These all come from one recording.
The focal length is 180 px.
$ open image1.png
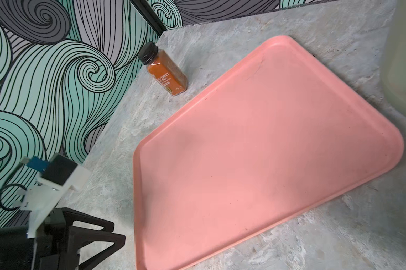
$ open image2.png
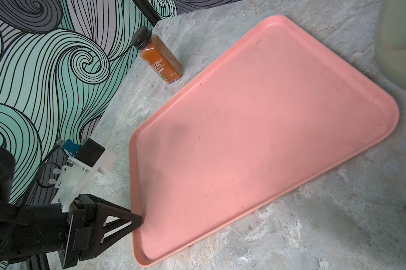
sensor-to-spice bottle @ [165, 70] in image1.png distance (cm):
37
